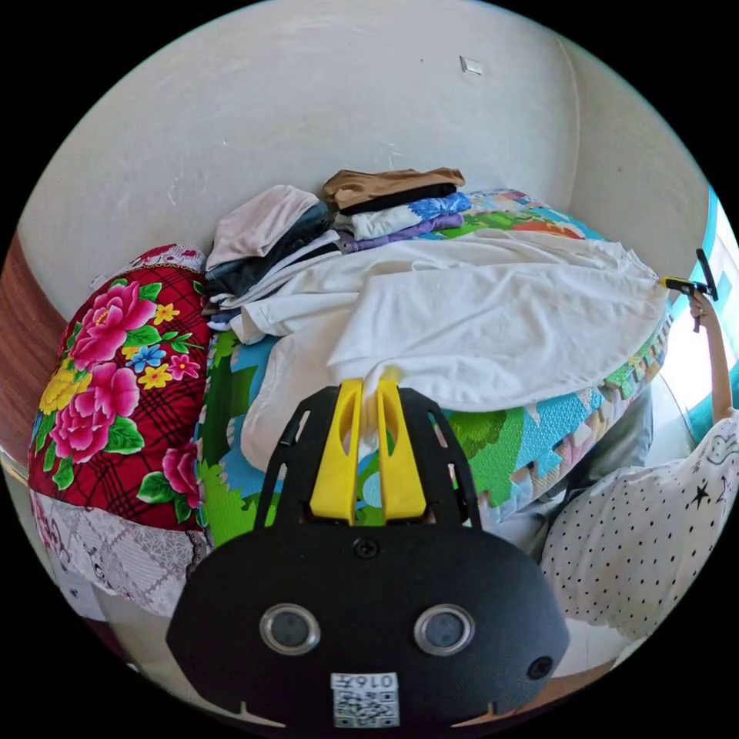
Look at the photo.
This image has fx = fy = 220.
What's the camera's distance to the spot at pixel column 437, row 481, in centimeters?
6.8
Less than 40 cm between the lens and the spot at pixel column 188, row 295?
Nope.
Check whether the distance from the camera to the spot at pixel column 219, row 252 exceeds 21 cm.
Yep.
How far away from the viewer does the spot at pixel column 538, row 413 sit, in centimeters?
29.9
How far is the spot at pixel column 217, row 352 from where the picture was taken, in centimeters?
52.5
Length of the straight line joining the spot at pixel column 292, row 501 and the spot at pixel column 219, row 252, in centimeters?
67.9
